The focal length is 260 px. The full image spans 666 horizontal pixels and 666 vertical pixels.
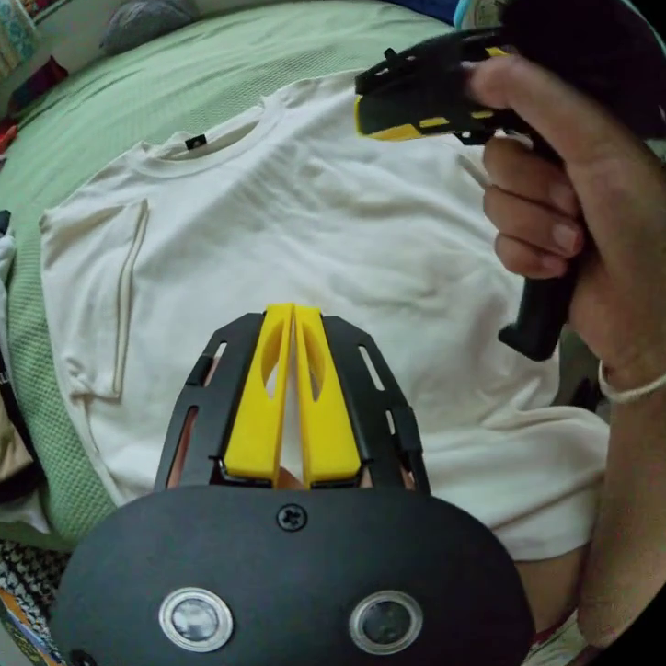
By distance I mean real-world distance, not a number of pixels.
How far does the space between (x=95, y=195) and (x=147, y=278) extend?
16.2cm

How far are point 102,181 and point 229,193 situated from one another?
188 mm

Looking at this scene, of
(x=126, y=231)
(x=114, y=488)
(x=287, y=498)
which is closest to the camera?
(x=287, y=498)

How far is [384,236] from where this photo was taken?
21.5 cm

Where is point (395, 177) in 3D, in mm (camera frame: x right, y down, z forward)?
(67, -155, 230)

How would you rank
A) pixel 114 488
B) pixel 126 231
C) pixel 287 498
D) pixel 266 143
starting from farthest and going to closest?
pixel 266 143
pixel 126 231
pixel 114 488
pixel 287 498

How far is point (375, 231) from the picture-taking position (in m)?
0.22

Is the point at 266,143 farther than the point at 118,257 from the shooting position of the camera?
Yes

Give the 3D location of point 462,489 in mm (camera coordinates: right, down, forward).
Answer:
(113, 132, 184)

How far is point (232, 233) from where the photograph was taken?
20.3cm

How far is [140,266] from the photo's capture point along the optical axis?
0.19 m

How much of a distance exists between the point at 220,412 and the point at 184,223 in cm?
20.4

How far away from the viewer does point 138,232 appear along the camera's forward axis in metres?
0.19

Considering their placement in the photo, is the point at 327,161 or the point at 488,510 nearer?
the point at 488,510

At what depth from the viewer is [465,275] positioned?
20.6 cm

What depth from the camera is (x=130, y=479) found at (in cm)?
16.3

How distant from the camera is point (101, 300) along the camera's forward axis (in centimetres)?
17.4

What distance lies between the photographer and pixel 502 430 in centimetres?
19.5

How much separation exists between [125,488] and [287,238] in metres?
0.28

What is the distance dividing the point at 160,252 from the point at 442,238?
0.26 meters

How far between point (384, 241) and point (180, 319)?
18.5 centimetres

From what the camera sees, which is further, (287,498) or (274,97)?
(274,97)

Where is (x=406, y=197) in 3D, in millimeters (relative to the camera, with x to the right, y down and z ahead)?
(74, -129, 225)
